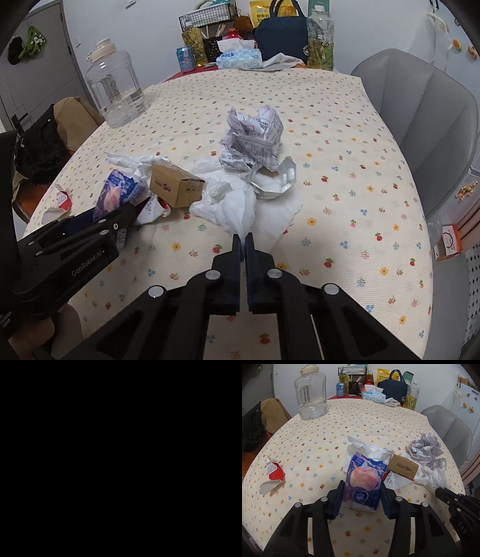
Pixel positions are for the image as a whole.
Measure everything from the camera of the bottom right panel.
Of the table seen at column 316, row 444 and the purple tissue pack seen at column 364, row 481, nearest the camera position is the purple tissue pack.
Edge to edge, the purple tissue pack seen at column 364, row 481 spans 4.3 centimetres.
